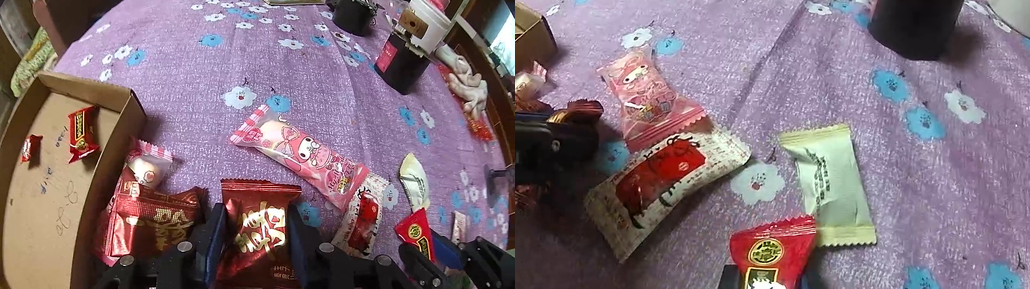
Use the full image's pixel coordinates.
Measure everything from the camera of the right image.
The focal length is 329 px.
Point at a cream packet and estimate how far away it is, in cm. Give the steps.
Pixel: (832, 182)
Edges: (802, 194), (861, 180)
Size in pixels = √((861 - 802)² + (194 - 180)²) = 61 px
True size ≈ 2.6 cm
Distance = focal length · true size / size in pixels = 329 · 2.6 / 61 = 14.0 cm
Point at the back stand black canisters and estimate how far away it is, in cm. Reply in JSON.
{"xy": [917, 1], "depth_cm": 15.7}
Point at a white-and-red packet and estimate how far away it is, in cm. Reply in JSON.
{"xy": [661, 188], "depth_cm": 13.4}
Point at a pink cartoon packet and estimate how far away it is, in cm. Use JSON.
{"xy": [645, 97], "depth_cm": 15.2}
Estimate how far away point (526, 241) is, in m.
0.136
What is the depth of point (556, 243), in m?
0.136
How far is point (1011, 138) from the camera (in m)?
0.157
